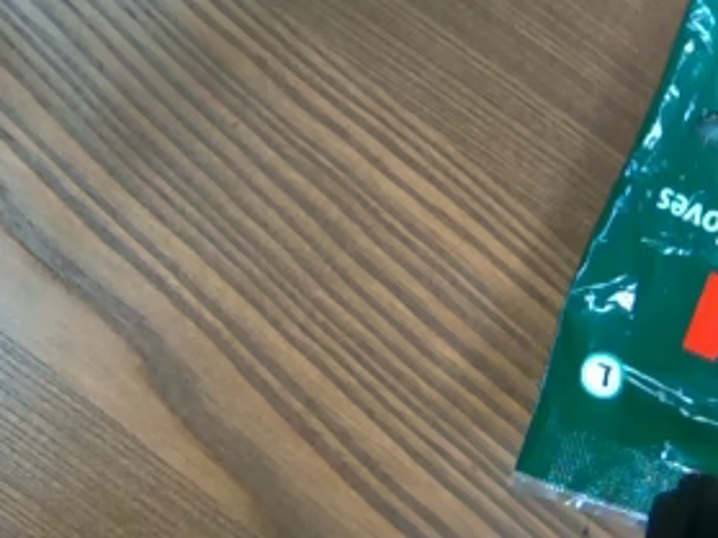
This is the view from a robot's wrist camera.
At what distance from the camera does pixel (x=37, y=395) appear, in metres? It's about 0.289 metres away.
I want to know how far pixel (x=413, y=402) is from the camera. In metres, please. Close to 0.304 metres.
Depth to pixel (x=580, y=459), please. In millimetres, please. It's about 291 millimetres away.
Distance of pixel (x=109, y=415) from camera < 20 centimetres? no
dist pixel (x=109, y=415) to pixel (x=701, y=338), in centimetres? 20.6 centimetres or so.
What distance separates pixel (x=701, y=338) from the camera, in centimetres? Estimated at 29.7 centimetres.
